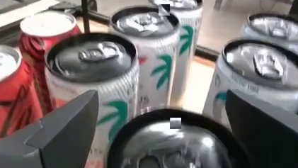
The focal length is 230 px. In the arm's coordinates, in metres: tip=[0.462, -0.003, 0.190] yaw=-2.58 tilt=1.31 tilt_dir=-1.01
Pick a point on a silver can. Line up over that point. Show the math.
Silver can: at (173, 153)
Going straight down, the gripper lands at: (168, 103)
Offset right in the image ≈ -0.001 m
Offset up in the image ≈ -0.026 m
Image right, in the arm's axes = (cos(yaw), sin(yaw)) = (cos(-2.58), sin(-2.58)) = (-0.846, -0.533)
Image up, in the arm's axes = (-sin(yaw), cos(yaw)) = (0.533, -0.846)
Move = offset right * image right + offset up * image up = -0.001 * (-0.846, -0.533) + (-0.026) * (0.533, -0.846) = (-0.013, 0.023) m
Goal = tip + move = (0.462, -0.003) + (-0.013, 0.023) = (0.449, 0.020) m
Distance to move = sqrt((-0.013)^2 + 0.023^2) = 0.026 m
Already lined up (within 0.02 m)? 0.026 >= 0.02, so no
